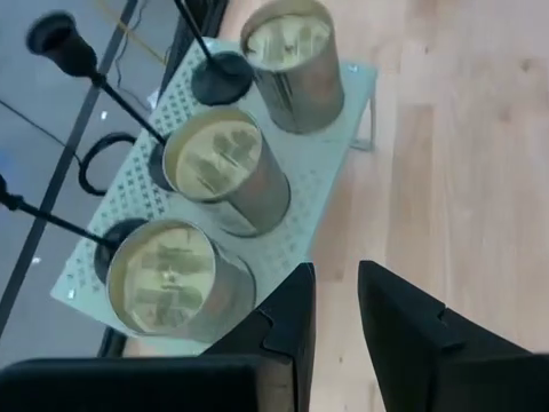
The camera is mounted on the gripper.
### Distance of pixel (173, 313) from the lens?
Approx. 23.8 cm.

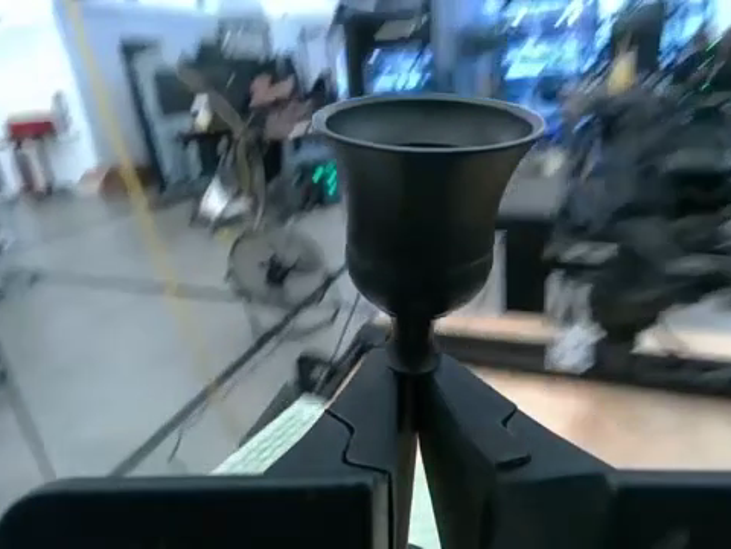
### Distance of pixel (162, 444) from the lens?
Approx. 193.2 cm.

